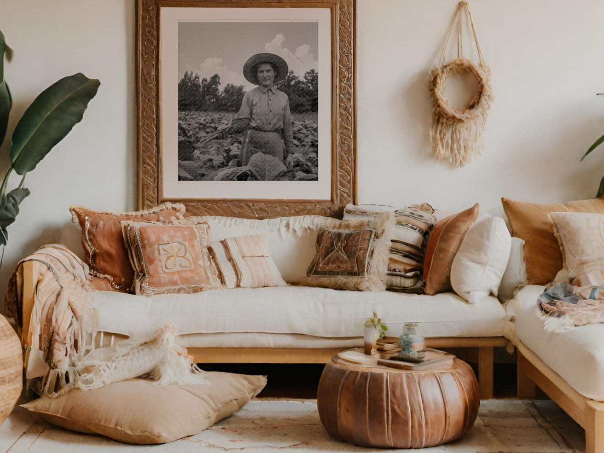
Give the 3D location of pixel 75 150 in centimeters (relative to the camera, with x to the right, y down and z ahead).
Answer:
(-138, -46, 356)

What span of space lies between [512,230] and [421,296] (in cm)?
79

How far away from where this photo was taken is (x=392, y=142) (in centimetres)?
352

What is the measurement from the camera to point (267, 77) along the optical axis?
3.50 metres

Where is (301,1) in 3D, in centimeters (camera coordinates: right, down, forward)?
(0, -135, 346)

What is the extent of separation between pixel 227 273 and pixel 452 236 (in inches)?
46.4

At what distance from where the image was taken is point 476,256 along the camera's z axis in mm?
2791

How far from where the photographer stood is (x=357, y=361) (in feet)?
7.10

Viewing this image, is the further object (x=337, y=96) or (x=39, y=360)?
(x=337, y=96)

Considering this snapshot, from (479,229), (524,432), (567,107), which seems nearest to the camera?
(524,432)

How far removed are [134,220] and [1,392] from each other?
1.17 metres

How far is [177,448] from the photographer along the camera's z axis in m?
2.12

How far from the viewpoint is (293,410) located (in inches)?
100

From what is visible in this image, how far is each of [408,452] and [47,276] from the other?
5.68ft

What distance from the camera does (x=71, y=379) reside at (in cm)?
242

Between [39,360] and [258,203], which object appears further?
[258,203]

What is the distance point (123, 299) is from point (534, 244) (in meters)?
2.12

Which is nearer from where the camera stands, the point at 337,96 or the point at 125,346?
the point at 125,346

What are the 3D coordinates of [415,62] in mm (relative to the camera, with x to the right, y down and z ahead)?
(691, -992, 3484)

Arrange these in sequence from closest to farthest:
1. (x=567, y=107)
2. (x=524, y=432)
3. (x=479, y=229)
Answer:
(x=524, y=432) < (x=479, y=229) < (x=567, y=107)

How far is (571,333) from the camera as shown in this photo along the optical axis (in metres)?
2.07

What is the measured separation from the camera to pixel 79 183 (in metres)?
3.57

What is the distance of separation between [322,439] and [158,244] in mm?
1359
